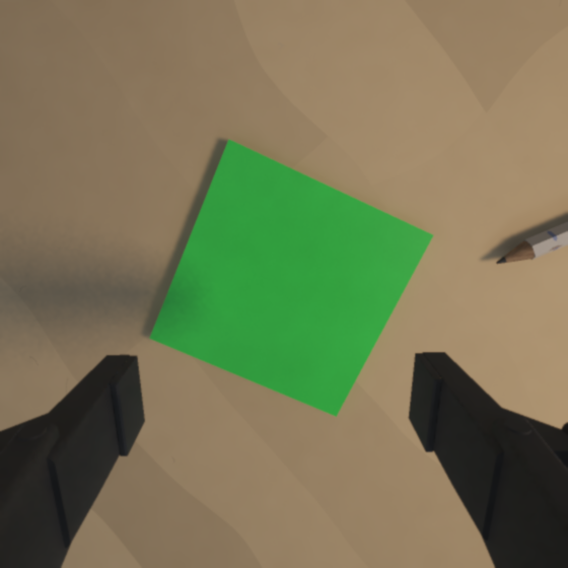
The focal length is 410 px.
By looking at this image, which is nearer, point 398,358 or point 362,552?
point 398,358

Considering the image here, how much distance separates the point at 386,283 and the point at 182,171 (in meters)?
0.105

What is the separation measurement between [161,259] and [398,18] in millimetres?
144

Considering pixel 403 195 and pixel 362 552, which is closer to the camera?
pixel 403 195

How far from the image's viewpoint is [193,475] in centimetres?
21.7

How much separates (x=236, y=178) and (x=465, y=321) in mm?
126

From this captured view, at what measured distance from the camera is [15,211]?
0.187 metres

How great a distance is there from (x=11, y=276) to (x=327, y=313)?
0.150 meters

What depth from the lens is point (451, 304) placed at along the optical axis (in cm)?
19.4

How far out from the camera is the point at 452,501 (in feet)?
0.718

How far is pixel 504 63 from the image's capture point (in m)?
0.170

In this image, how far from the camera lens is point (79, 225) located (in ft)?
0.616

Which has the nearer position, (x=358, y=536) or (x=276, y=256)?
(x=276, y=256)

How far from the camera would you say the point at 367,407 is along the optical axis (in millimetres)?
207

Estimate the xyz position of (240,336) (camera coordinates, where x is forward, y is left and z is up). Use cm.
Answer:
(19.4, 2.0, -2.5)

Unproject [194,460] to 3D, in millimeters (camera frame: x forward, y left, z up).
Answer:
(215, 47, -93)

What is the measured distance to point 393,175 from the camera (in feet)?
0.594
